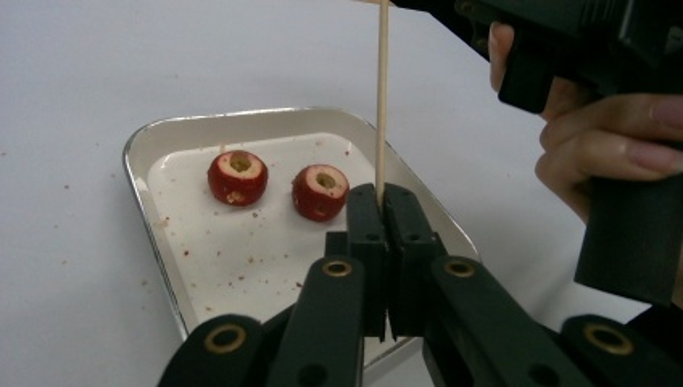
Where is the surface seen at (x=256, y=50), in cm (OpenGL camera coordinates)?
(-7.1, 12.1, -29.7)

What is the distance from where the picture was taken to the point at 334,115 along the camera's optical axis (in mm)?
240

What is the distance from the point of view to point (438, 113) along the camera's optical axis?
1.100 feet

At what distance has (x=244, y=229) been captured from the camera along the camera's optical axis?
169 mm

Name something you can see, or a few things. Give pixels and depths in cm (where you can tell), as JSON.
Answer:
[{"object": "tray", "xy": [161, 134], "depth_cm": 17.7}, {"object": "skewer", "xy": [382, 97]}]

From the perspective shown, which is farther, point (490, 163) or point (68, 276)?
point (490, 163)

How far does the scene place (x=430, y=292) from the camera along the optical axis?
0.212 feet

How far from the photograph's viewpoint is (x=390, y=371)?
149 mm

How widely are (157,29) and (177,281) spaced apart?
0.720 feet

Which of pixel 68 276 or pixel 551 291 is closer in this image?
pixel 68 276

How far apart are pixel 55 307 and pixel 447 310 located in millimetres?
139

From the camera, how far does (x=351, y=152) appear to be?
23.9cm

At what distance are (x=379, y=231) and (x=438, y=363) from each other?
1.09 inches

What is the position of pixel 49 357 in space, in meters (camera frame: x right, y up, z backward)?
(-0.096, -0.054, -0.114)

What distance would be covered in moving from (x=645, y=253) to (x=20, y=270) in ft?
0.697

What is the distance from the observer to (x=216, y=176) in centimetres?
16.6

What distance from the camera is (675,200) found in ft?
0.348

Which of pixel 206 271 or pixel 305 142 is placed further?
pixel 305 142
